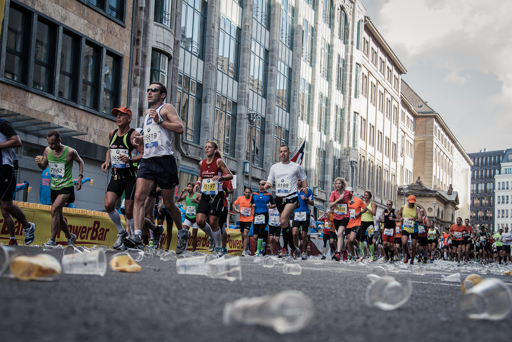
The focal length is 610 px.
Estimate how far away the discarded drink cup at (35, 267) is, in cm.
359.6
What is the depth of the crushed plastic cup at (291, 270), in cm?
616.0
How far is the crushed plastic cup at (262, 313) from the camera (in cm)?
217.0
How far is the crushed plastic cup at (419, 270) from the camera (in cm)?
862.5
